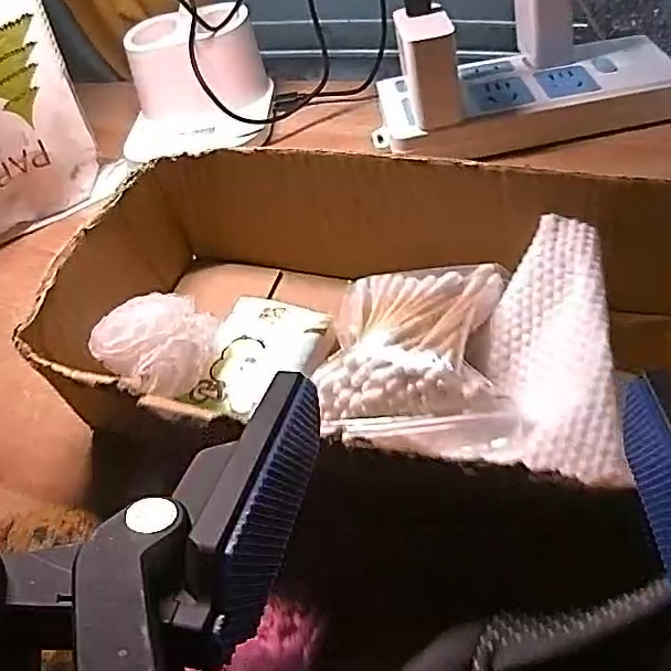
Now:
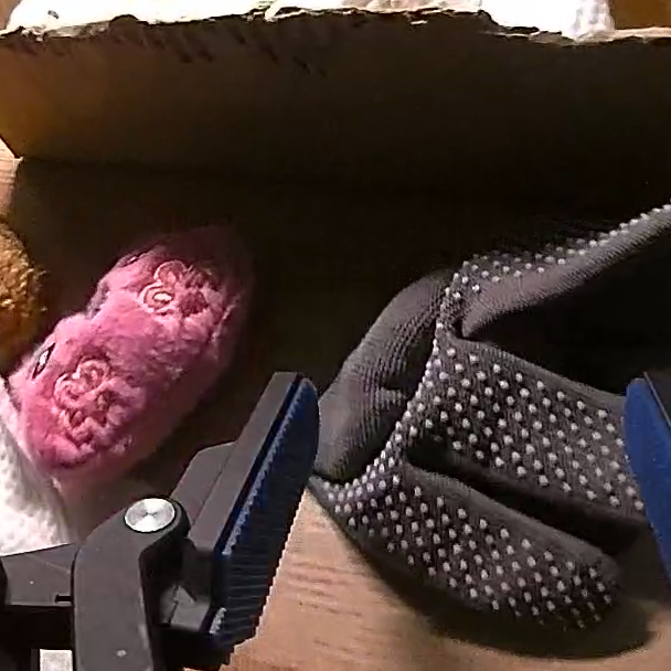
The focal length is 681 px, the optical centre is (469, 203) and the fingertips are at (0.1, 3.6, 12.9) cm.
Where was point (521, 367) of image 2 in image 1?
out of view
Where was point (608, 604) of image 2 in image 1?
out of view
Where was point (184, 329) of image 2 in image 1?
[282, 650]
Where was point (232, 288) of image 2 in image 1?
[315, 618]
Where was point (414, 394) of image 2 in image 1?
out of view
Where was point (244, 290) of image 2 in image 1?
[324, 618]
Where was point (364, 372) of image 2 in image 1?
out of view
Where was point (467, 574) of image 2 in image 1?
out of view
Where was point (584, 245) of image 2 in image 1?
[582, 617]
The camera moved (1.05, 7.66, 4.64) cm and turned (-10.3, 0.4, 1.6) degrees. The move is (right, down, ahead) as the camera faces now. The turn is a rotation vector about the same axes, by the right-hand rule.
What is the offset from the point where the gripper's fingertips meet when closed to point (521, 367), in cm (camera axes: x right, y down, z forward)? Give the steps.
In image 1: out of view, so can't triangulate
Depth by eye ~ 13.0 cm
Right of the camera = (x - centre x) * depth / focal length = (521 - 469) * 13.0 / 681 = 1.0 cm
Down from the camera = (y - centre y) * depth / focal length = (367 - 203) * 13.0 / 681 = 3.1 cm
From the fingertips = (right, down, depth) - fingertips = (1.0, 3.1, 13.0) - (0.1, 3.6, 12.9) = (0.9, -0.5, 0.1) cm
Between the fingers? yes
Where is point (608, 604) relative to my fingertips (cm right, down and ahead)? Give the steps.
In image 1: out of view, so can't triangulate
Depth by eye ~ 11.3 cm
Right of the camera ~ 2.7 cm
Down from the camera ~ 7.7 cm
From the fingertips = (right, down, depth) - fingertips = (2.7, 7.7, 11.3) - (0.1, 3.6, 12.9) = (2.6, 4.1, -1.6) cm
Between the fingers? no
